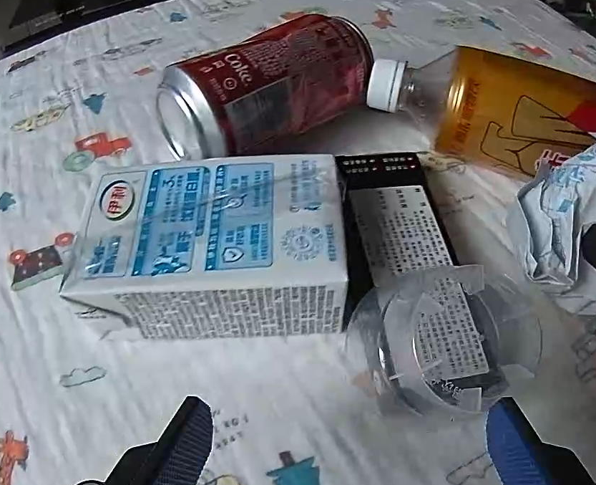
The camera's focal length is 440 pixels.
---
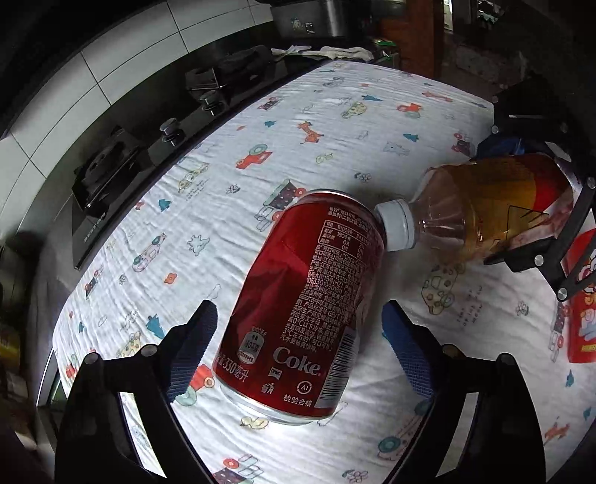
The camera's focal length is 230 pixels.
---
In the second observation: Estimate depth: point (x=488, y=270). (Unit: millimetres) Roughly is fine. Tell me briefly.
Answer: That's 130 millimetres.
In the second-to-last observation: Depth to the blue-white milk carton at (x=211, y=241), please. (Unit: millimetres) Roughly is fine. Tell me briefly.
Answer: Approximately 157 millimetres.
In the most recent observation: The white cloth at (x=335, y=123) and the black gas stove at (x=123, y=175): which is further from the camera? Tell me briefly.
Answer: The black gas stove is the more distant one.
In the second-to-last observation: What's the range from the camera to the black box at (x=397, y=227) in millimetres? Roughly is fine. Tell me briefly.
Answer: Estimated at 189 millimetres.
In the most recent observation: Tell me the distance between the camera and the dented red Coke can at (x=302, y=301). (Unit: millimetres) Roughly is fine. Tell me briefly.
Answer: Depth: 88 millimetres.
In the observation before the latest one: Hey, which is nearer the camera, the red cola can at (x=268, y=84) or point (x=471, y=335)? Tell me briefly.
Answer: Point (x=471, y=335) sits closer.
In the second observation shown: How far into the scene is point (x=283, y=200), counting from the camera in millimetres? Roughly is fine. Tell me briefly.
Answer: I'd estimate 203 millimetres.
